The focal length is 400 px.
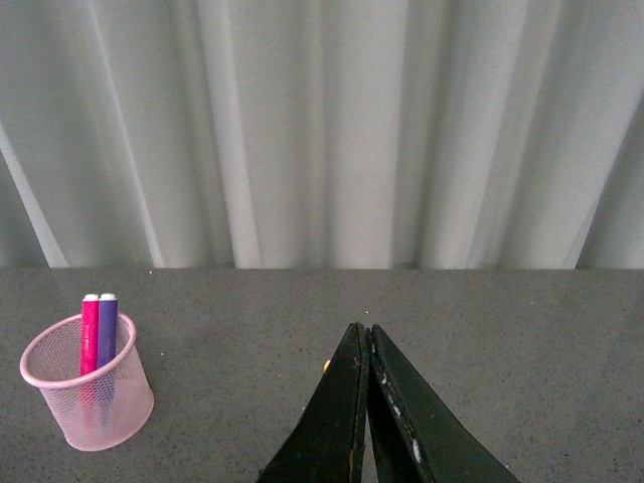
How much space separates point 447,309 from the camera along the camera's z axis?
541 millimetres

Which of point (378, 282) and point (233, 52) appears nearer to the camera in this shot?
point (233, 52)

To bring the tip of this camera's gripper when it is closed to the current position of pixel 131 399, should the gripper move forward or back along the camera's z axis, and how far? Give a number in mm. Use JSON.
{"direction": "forward", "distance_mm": 256}

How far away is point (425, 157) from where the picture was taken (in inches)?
22.66

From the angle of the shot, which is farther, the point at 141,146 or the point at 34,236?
the point at 34,236

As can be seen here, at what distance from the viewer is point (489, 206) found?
0.59 m

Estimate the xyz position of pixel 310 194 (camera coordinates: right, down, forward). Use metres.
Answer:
(-0.018, -0.077, 0.601)

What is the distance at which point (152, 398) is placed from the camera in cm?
40.2

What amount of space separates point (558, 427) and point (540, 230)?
12.72 inches

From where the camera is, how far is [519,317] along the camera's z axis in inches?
20.68

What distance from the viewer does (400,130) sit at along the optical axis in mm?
532

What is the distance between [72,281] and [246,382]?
1.164 ft

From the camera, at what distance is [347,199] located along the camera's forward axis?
0.59m

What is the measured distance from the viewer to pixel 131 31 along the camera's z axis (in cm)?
46.2

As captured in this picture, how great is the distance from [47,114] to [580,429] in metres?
0.72

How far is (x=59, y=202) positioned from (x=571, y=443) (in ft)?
2.32

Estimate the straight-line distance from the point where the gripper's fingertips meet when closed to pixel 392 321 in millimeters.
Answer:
436

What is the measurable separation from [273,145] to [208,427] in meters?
0.35

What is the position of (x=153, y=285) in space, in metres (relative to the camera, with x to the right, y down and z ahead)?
(-0.251, 0.058, 0.594)

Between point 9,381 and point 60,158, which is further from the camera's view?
point 60,158

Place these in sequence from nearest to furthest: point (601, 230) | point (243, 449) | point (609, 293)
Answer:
1. point (243, 449)
2. point (609, 293)
3. point (601, 230)

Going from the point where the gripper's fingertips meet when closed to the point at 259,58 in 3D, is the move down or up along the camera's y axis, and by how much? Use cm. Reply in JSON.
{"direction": "up", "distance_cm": 24.8}

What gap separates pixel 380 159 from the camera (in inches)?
21.63

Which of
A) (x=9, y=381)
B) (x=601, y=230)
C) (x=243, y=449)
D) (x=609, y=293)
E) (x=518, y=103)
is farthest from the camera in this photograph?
(x=601, y=230)

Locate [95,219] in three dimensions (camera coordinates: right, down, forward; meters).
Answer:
(-0.356, -0.042, 0.624)

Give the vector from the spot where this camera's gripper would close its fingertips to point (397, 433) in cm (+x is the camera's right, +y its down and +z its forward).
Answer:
(0.5, 0.9, -3.2)

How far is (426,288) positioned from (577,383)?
0.22m
